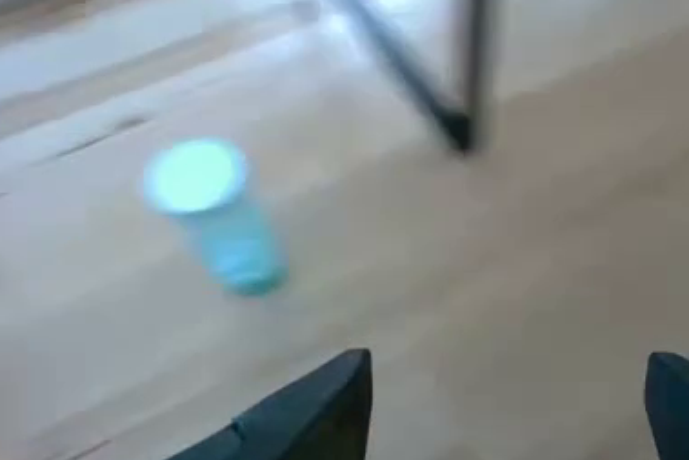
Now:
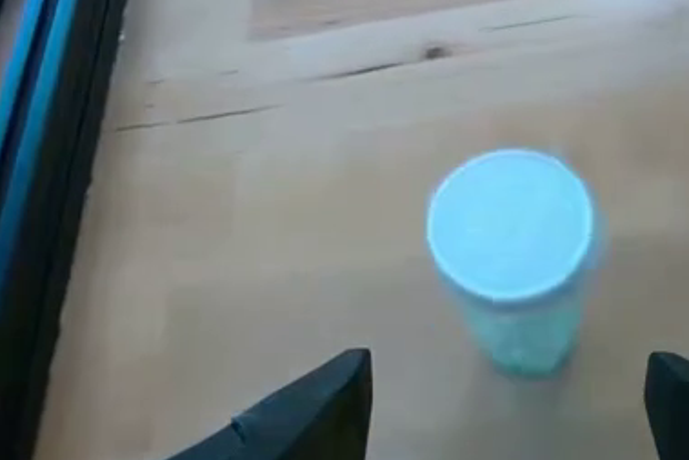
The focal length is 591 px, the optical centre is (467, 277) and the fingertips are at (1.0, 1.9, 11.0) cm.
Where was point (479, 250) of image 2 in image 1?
[181, 191]
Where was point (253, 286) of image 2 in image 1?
[35, 315]
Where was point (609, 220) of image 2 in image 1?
[284, 187]
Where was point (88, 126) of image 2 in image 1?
out of view
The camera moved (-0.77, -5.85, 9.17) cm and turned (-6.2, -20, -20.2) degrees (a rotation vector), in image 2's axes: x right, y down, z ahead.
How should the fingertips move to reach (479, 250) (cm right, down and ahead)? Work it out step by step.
Match in image 1: (181, 191)
Lens distortion: small
Without the rotation = (181, 191) rotated by (6.2, 20, 20.2) degrees = (452, 82)
Shift in y = 82 - 250 = -168 px
Pixels from centre = 82 - 277 = -195 px
Depth = (focal length * move down - pixels from centre * move ahead) / shift = (591 * (-5.85) - (-195) * 9.17) / (-168) = (-3457.35 - (-1788.15)) / (-168) = -1669.2 / (-168) = 9.9 cm
Right of the camera = (x - centre x) * depth / focal length = (479 - 467) * 9.9 / 591 = 0.2 cm
Down from the camera = (y - centre y) * depth / focal length = (250 - 277) * 9.9 / 591 = -0.5 cm
Offset = (right, down, depth) - fingertips = (0.2, -0.5, 9.9) - (1.0, 1.9, 11.0) = (-0.8, -2.4, -1.1) cm
Between the fingers? no
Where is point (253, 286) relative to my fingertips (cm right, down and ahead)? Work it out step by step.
Match in image 1: (35, 315)
Lens distortion: small
Without the rotation = (35, 315) rotated by (6.2, 20, 20.2) degrees = (311, 155)
Shift in y = 155 - 286 = -131 px
Pixels from centre = 155 - 277 = -122 px
Depth = (focal length * move down - pixels from centre * move ahead) / shift = (591 * (-5.85) - (-122) * 9.17) / (-131) = (-3457.35 - (-1118.74)) / (-131) = -2338.61 / (-131) = 17.9 cm
Right of the camera = (x - centre x) * depth / focal length = (253 - 467) * 17.9 / 591 = -6.5 cm
Down from the camera = (y - centre y) * depth / focal length = (286 - 277) * 17.9 / 591 = 0.3 cm
Offset = (right, down, depth) - fingertips = (-6.5, 0.3, 17.9) - (1.0, 1.9, 11.0) = (-7.5, -1.6, 6.9) cm
Between the fingers? no
